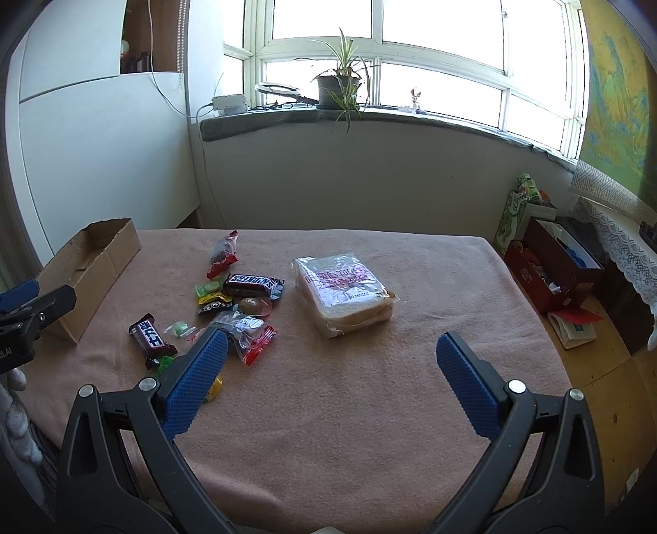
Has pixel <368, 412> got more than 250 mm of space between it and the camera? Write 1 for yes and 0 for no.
0
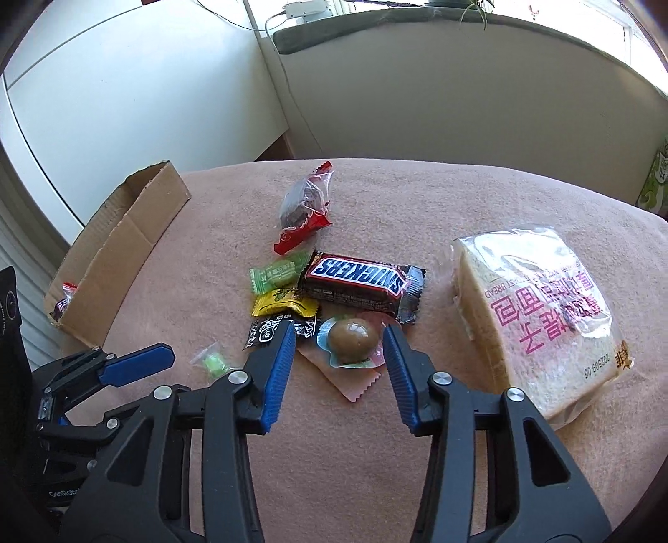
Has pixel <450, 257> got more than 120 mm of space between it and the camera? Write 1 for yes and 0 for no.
1
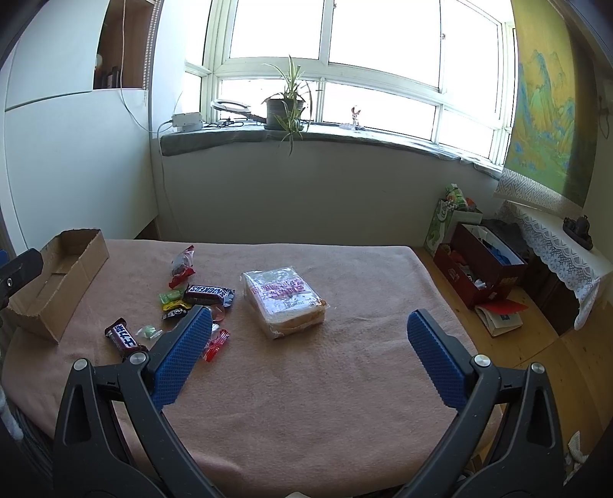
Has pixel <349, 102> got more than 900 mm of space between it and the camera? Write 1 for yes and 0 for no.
1
